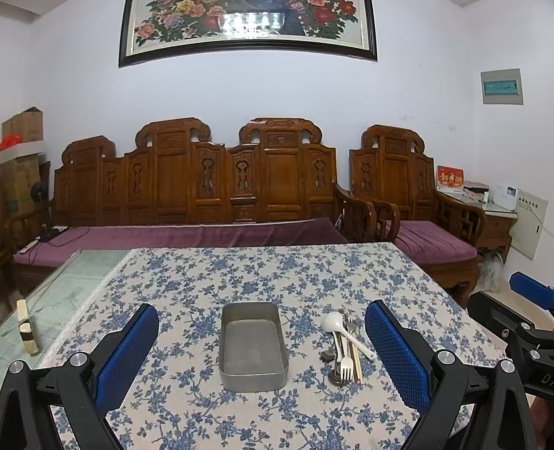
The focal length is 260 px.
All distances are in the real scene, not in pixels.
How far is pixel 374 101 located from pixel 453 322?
151.4 cm

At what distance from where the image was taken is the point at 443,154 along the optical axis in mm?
1631

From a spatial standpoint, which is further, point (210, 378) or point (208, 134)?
point (208, 134)

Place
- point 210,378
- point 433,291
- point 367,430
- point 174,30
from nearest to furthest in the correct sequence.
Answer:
point 367,430 < point 210,378 < point 433,291 < point 174,30

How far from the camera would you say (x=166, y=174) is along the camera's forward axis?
1.51 metres

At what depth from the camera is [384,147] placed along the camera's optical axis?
1600 mm

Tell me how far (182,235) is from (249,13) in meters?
1.52

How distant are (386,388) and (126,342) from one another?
0.47m

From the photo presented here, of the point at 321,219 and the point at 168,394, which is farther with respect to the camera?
the point at 321,219

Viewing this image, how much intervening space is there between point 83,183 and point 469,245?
8.395 ft

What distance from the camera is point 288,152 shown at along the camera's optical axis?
1568mm

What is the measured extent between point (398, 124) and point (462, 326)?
1508mm

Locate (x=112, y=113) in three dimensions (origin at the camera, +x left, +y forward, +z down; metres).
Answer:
(1.139, 1.409, -0.797)

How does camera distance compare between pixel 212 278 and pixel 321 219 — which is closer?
pixel 212 278

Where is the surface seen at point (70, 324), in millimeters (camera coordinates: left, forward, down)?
(531, 464, 255)

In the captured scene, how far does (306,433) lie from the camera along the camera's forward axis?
11.84 inches

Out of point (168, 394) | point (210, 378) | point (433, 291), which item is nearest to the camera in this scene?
point (168, 394)

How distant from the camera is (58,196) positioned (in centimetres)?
143.3

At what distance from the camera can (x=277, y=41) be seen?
1.37 m

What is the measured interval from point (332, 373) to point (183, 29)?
6.410 ft

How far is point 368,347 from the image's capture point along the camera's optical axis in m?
0.48

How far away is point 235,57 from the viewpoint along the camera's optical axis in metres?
1.39

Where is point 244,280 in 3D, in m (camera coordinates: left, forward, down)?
(0.094, 0.745, 0.165)
